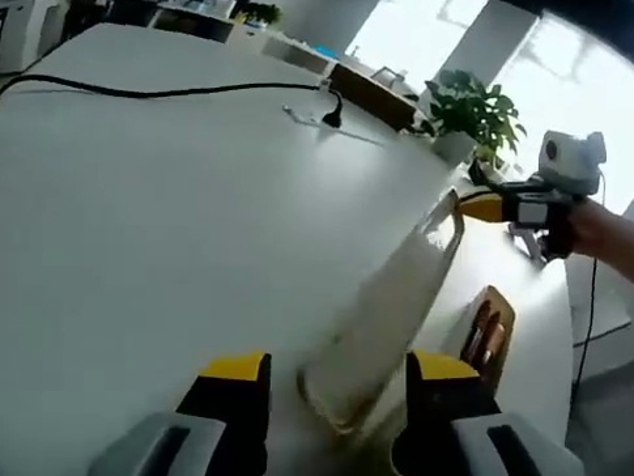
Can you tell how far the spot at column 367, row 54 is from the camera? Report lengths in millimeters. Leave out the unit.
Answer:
3425
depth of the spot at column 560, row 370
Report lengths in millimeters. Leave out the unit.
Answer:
234
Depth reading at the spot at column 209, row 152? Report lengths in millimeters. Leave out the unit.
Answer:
229
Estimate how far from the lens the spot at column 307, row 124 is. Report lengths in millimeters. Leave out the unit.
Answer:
409
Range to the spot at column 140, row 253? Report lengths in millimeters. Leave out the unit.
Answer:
132
